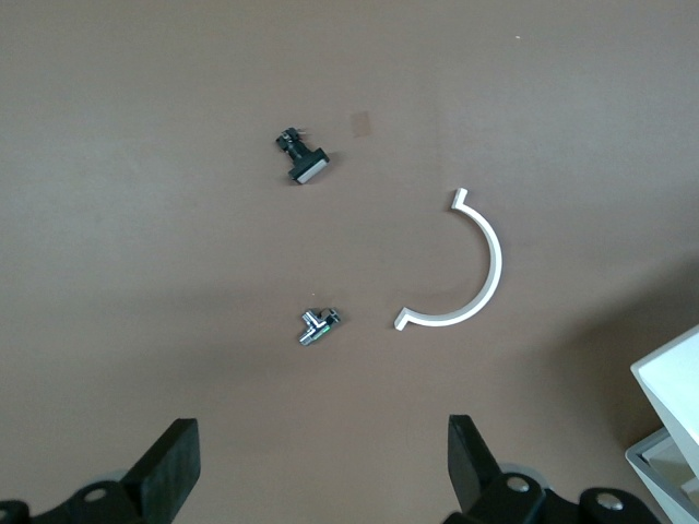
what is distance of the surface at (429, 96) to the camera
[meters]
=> 0.518 m
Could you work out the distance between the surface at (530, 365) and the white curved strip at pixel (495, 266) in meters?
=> 0.148 m
